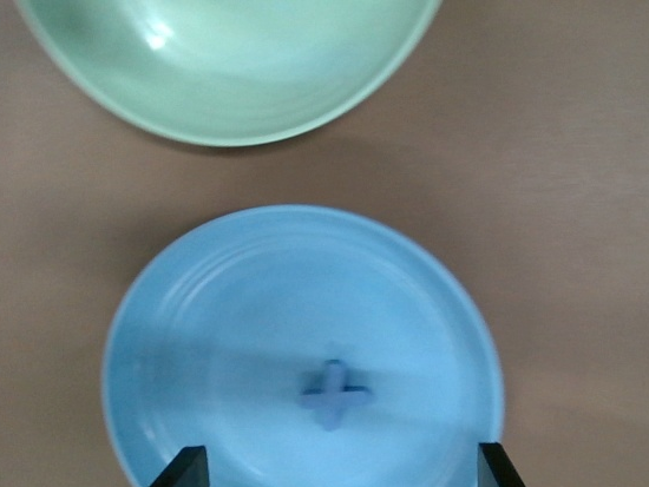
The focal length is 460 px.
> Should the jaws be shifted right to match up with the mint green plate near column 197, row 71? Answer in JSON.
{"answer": false}
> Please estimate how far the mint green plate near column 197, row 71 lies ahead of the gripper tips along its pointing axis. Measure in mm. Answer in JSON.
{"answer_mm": 83}
